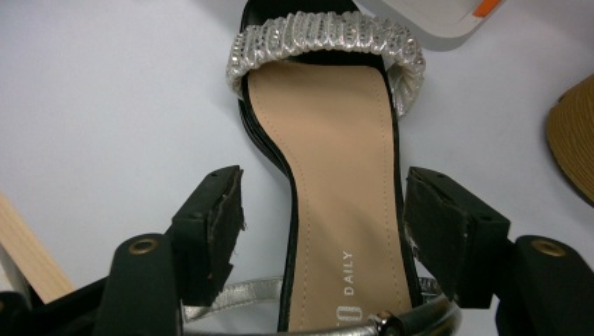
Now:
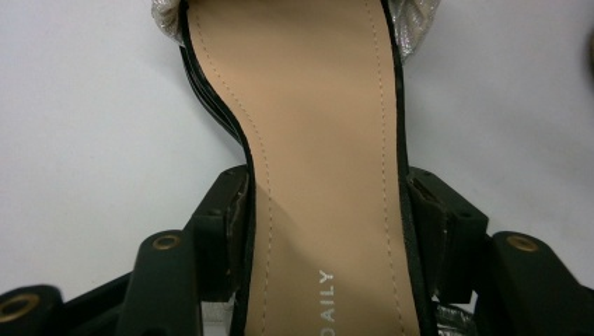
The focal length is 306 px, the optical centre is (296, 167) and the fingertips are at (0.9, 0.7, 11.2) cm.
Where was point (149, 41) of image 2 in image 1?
[217, 88]
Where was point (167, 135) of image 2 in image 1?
[222, 157]
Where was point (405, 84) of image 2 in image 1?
[400, 136]
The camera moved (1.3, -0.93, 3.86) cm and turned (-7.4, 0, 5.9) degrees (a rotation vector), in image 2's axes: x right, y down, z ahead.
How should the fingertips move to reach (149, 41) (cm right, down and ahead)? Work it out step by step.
Same point in image 1: (217, 88)
Lens distortion: small
With the camera's turn undone = (217, 88) rotated by (7.4, 0, -5.9) degrees = (204, 53)
Shift in x = 204 - 149 = 55 px
Pixels from centre = 204 - 296 = -92 px
Depth = (focal length * move right - pixels from centre * move ahead) / shift = (306 * 1.3 - (-92) * 3.86) / 55 = (397.8 - (-355.12)) / 55 = 752.92 / 55 = 13.7 cm
Right of the camera = (x - centre x) * depth / focal length = (149 - 296) * 13.7 / 306 = -6.6 cm
Down from the camera = (y - centre y) * depth / focal length = (41 - 167) * 13.7 / 306 = -5.6 cm
From the fingertips = (right, down, depth) - fingertips = (-6.6, -5.6, 13.7) - (0.9, 0.7, 11.2) = (-7.5, -6.3, 2.5) cm
Between the fingers? no
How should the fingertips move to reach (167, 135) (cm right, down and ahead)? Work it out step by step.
Same point in image 1: (222, 157)
Lens distortion: small
With the camera's turn undone = (222, 157) rotated by (7.4, 0, -5.9) degrees = (218, 125)
Shift in x = 218 - 167 = 51 px
Pixels from centre = 218 - 296 = -78 px
Depth = (focal length * move right - pixels from centre * move ahead) / shift = (306 * 1.3 - (-78) * 3.86) / 51 = (397.8 - (-301.08)) / 51 = 698.88 / 51 = 13.7 cm
Right of the camera = (x - centre x) * depth / focal length = (167 - 296) * 13.7 / 306 = -5.8 cm
Down from the camera = (y - centre y) * depth / focal length = (135 - 167) * 13.7 / 306 = -1.4 cm
From the fingertips = (right, down, depth) - fingertips = (-5.8, -1.4, 13.7) - (0.9, 0.7, 11.2) = (-6.7, -2.1, 2.5) cm
Between the fingers? no
